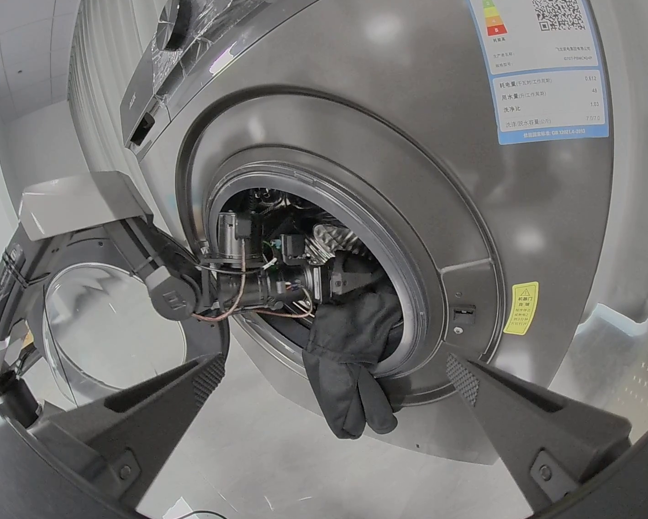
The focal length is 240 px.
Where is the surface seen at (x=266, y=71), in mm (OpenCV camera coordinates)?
(-44, -138, 141)

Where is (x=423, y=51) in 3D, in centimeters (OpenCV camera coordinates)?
(5.3, -10.9, 9.1)

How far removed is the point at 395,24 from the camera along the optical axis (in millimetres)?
88

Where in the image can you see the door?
(99, 315)

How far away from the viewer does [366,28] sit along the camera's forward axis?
0.096 m

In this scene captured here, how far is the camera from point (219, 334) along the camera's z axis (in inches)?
16.46

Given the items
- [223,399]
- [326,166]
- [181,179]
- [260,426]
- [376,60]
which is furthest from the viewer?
[223,399]

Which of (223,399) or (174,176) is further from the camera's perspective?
(223,399)

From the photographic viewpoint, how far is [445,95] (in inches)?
3.95

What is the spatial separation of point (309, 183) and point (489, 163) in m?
0.132

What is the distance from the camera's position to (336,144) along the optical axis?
0.521ft

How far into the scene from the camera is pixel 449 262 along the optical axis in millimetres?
166

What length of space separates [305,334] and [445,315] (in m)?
0.279

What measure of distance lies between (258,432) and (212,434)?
167 millimetres

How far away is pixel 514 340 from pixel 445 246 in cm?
10.5

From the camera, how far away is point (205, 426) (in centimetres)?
63.9

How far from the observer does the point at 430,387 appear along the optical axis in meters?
0.266

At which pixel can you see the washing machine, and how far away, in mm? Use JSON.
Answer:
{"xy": [402, 116], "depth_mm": 120}

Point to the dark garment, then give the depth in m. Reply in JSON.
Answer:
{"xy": [353, 352], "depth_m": 0.313}

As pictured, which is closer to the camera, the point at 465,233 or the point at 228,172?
the point at 465,233
